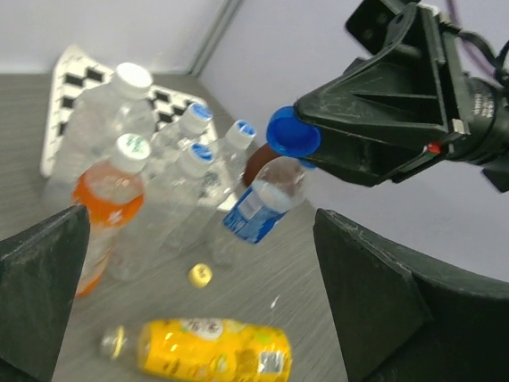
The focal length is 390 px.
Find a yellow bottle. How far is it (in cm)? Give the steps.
Pixel: (200, 350)
Opposite edges: (102, 350), (290, 350)
Span in pixels = 290 - 102 = 188 px
Physical span ≈ 21.2 cm
Depth = focal length * physical span / span in pixels = 390 * 21.2 / 188 = 44.0 cm
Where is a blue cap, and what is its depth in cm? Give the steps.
Pixel: (292, 137)
Opposite edges: (270, 117), (311, 153)
Span in pixels = sqrt((311 - 270)^2 + (153 - 117)^2) = 55 px
Physical span ≈ 3.2 cm
Depth = focal length * physical span / span in pixels = 390 * 3.2 / 55 = 22.7 cm
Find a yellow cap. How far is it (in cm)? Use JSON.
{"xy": [200, 274], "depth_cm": 54.0}
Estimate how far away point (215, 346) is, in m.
0.420
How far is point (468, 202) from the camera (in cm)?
66.5
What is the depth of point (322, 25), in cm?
77.8
